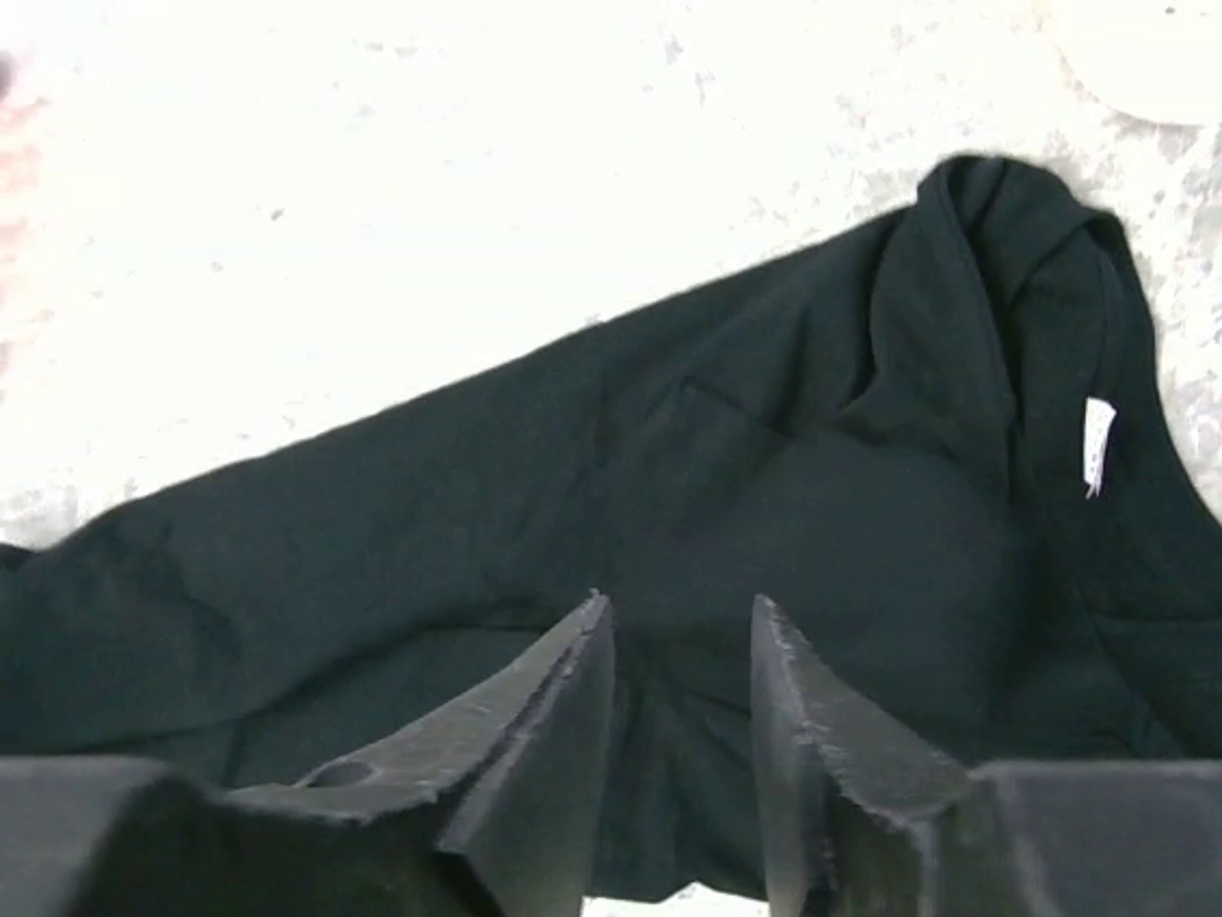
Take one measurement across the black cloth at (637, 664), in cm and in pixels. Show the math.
Real size ≈ 25.1 cm
Edges: (512, 364), (731, 889)
Size in the image = sqrt((731 - 512)^2 + (889 - 364)^2) = 569 px
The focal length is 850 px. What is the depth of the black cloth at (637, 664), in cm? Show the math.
Depth = focal length * real size / size in the image = 850 * 25.1 / 569 = 37.5 cm
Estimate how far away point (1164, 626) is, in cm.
29.7
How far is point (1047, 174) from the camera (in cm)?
31.3
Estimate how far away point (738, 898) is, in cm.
34.3
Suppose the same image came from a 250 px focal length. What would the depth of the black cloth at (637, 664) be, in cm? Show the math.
Depth = focal length * real size / size in the image = 250 * 25.1 / 569 = 11.0 cm
